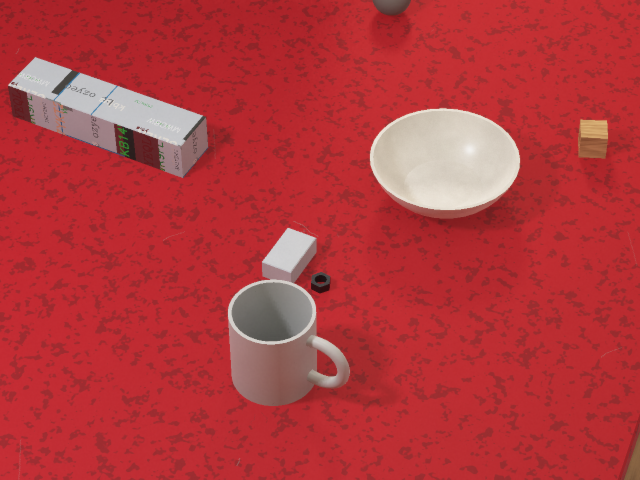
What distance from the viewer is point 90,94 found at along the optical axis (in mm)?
1781

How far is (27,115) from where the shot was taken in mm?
1808

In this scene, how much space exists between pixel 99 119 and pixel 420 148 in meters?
0.297

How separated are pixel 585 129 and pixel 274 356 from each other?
41.9cm

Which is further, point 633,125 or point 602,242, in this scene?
point 633,125

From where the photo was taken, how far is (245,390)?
5.130 feet

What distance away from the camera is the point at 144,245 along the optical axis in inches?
66.80

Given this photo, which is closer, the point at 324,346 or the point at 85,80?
the point at 324,346

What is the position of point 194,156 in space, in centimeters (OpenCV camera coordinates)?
(-11.6, -7.7, 176.4)

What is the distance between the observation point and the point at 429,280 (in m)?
1.663

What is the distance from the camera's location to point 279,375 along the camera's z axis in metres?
1.538

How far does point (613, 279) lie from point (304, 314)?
11.22 inches

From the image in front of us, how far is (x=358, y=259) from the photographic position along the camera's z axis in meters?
1.682

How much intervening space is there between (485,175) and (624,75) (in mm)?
208

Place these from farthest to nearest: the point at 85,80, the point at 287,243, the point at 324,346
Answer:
the point at 85,80
the point at 287,243
the point at 324,346

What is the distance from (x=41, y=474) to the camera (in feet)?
4.975

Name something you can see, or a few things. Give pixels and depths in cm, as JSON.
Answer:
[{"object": "mug", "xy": [283, 360], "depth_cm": 152.7}]

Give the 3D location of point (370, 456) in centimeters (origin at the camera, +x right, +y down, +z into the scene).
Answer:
(4.0, 17.3, 152.7)
